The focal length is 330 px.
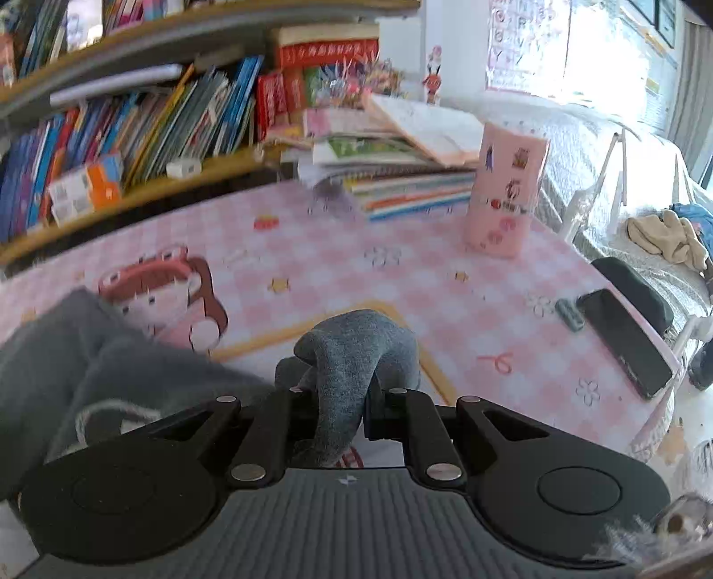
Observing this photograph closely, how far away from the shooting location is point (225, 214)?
18.67 inches

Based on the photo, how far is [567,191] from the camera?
857 mm

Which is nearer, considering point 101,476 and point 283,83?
point 101,476

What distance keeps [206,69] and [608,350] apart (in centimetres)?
72.9

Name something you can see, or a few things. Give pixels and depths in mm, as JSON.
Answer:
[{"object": "pink box", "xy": [506, 192], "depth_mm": 330}]

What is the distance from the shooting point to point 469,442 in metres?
0.074

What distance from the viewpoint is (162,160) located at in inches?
19.87

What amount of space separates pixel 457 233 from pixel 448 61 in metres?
0.743

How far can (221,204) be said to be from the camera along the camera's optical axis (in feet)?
1.644

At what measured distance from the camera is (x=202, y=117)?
0.491 metres

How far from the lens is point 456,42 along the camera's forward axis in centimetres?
75.2

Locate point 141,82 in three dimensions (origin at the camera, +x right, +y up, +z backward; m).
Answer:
(-0.297, 0.313, -0.342)

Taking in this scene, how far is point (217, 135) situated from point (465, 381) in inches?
22.35

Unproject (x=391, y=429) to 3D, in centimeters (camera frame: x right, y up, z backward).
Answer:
(1.4, -3.9, -9.1)

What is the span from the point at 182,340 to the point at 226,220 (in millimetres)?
224

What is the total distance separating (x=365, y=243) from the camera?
16.13 inches

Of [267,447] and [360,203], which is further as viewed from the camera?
[360,203]

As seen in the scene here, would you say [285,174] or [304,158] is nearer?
[304,158]
